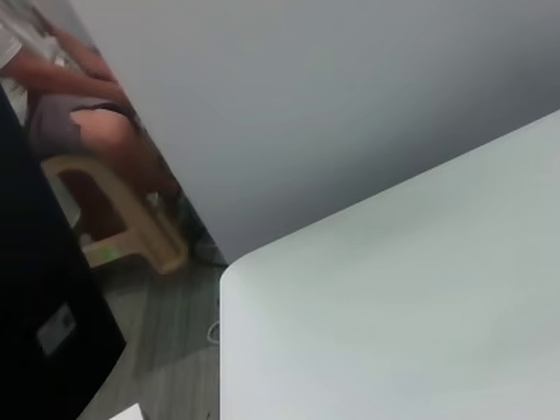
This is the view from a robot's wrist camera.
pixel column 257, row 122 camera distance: 81.5 centimeters.
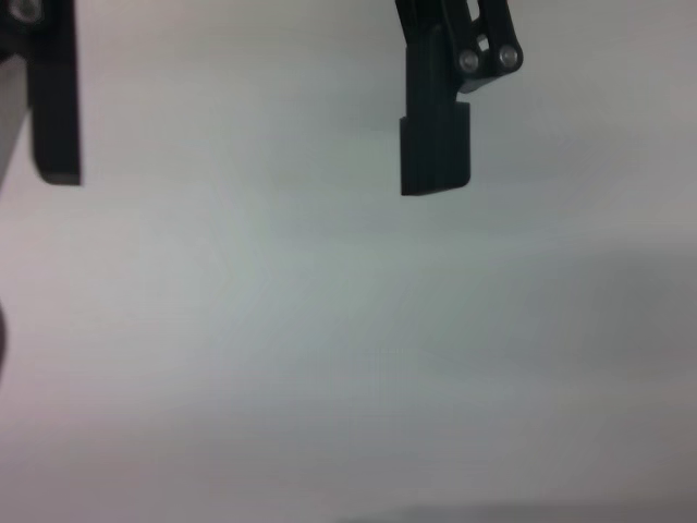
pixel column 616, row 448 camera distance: 23.6 centimeters.
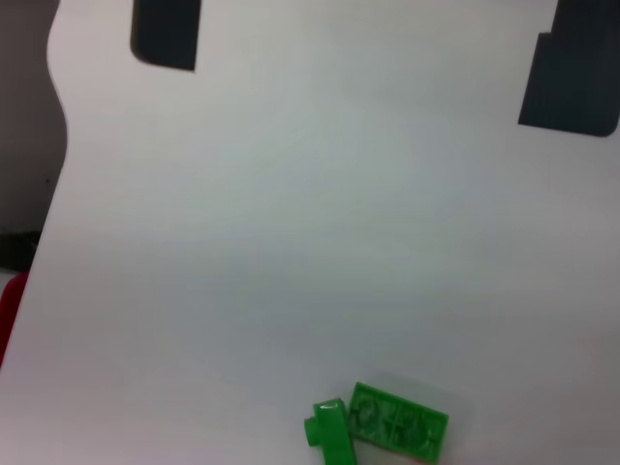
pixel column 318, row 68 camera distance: 26.2 centimeters.
